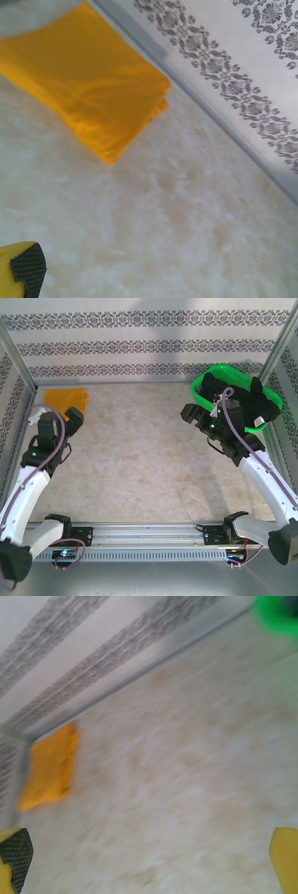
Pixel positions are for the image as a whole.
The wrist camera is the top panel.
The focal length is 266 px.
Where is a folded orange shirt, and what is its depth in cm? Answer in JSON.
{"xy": [77, 85], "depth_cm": 35.4}
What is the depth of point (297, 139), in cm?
54.0
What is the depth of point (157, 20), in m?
0.493
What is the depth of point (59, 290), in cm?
28.2
